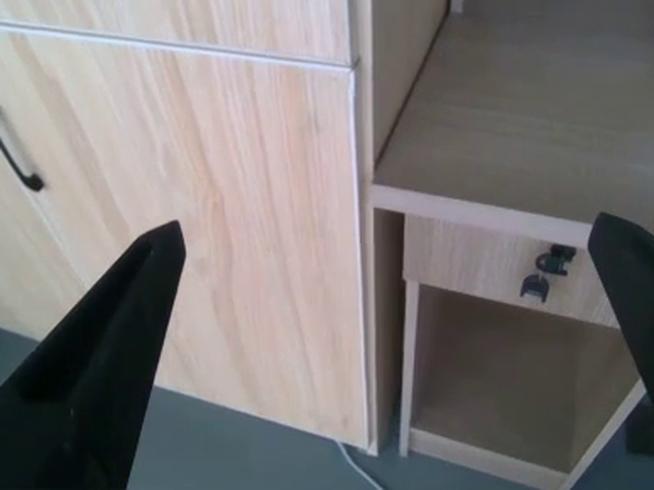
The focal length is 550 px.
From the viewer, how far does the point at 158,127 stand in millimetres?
502

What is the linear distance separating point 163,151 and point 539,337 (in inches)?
29.15

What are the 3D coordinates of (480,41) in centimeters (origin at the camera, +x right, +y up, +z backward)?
(17.2, 22.5, -61.0)

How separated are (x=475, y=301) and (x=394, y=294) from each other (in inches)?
16.20

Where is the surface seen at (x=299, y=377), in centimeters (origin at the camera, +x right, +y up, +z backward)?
(-3.6, -19.0, -78.8)

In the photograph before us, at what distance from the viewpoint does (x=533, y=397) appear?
90.7cm

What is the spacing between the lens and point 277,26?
0.39m

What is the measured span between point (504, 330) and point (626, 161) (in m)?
0.56

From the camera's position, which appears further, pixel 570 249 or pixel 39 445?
pixel 570 249

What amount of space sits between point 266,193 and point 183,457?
2.142ft

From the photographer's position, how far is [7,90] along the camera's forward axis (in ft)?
1.74

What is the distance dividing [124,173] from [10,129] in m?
0.13

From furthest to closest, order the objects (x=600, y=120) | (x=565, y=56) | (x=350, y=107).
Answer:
1. (x=565, y=56)
2. (x=600, y=120)
3. (x=350, y=107)

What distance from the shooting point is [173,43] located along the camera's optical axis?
17.01 inches

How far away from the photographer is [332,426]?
88.4cm

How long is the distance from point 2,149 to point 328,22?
386 millimetres

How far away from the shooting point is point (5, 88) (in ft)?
1.74

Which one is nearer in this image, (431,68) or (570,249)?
(570,249)

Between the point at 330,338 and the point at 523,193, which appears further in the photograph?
the point at 330,338

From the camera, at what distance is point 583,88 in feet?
1.79

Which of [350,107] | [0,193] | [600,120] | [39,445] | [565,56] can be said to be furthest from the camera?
[0,193]

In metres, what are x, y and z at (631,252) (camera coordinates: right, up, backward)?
(0.065, -0.002, -0.116)

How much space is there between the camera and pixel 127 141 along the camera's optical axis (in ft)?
1.73
